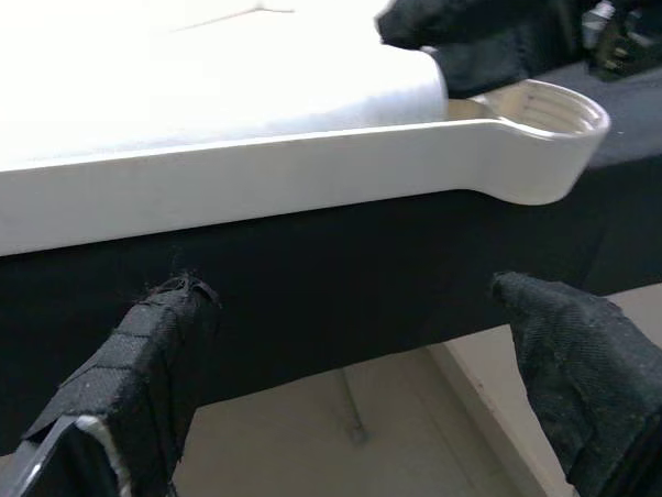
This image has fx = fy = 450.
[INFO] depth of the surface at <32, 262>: 0.155 m
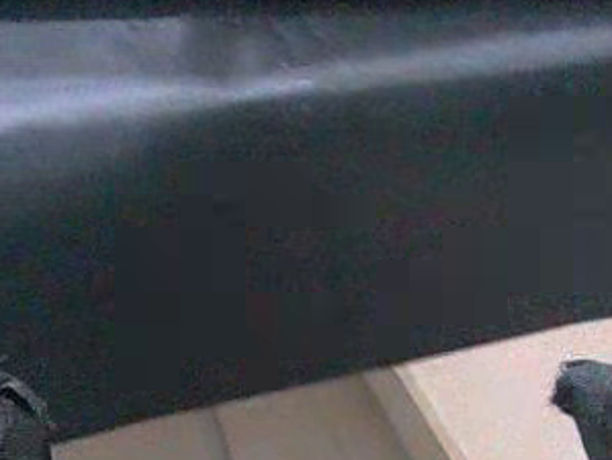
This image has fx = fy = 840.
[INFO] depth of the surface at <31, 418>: 0.094 m
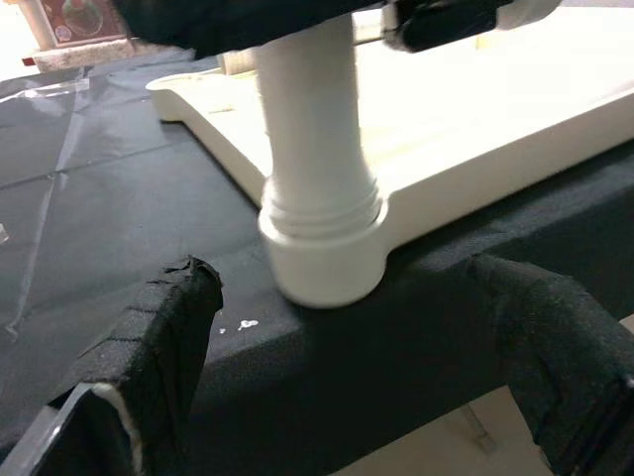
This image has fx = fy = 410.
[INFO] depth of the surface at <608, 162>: 0.241 m
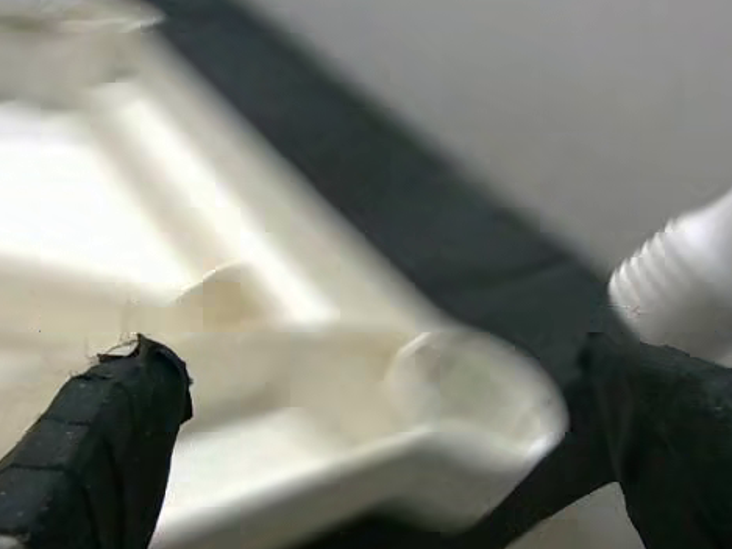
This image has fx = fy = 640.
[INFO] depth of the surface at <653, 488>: 0.082 m
